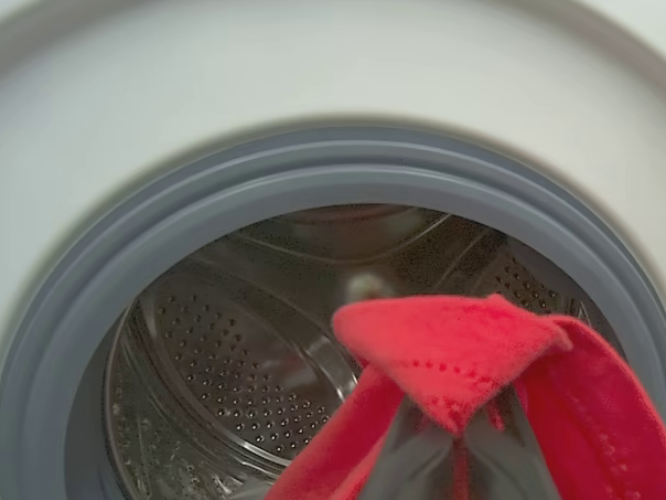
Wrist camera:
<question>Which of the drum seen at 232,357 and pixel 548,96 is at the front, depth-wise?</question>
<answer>Pixel 548,96 is closer to the camera.</answer>
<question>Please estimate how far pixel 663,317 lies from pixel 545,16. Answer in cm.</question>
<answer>Straight line: 15 cm.</answer>
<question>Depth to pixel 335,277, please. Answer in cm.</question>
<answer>Estimated at 53 cm.</answer>
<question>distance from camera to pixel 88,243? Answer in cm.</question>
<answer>The depth is 22 cm.</answer>
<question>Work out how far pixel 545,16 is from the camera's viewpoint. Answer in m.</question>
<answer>Roughly 0.20 m from the viewpoint.</answer>
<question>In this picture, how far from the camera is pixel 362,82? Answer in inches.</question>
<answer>Roughly 8 in.</answer>
